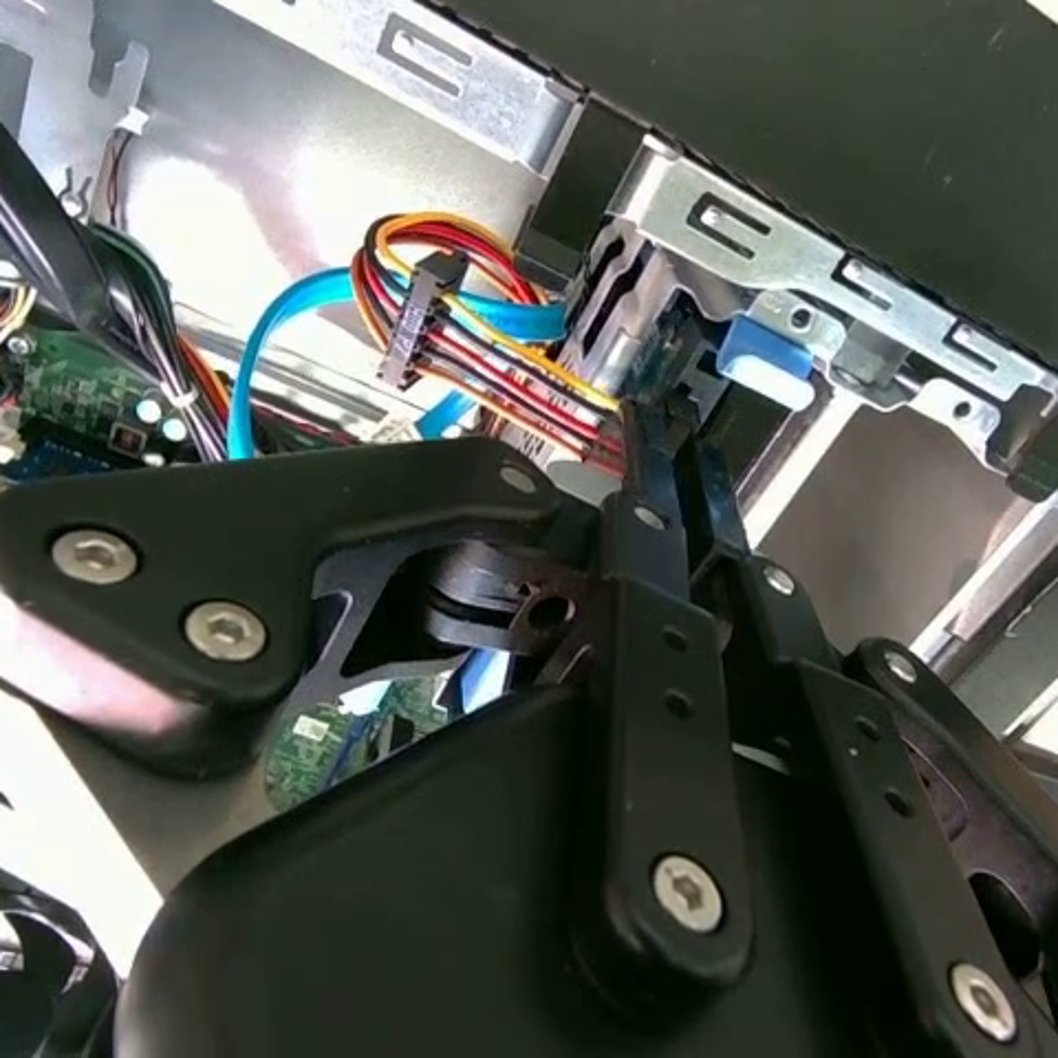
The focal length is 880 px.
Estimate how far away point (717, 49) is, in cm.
10.9
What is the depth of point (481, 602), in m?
0.114
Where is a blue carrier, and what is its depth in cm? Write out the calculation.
Pixel: (768, 355)
Endpoints: (721, 339), (809, 384)
Span in pixels = √((809 − 721)² + (384 − 339)²) = 99 px
True span ≈ 1.7 cm
Distance from the camera = focal length × true span / span in pixels = 880 × 1.7 / 99 = 15.1 cm
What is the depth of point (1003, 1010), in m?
0.066
